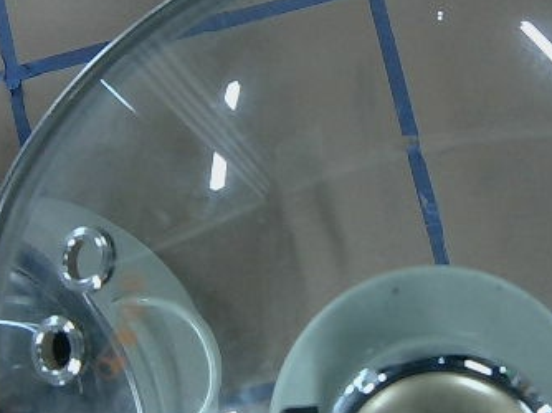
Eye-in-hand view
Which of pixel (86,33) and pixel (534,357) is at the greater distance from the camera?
Pixel (86,33).

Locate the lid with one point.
(509,141)

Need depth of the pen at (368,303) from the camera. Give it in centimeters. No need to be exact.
No pen in this image.

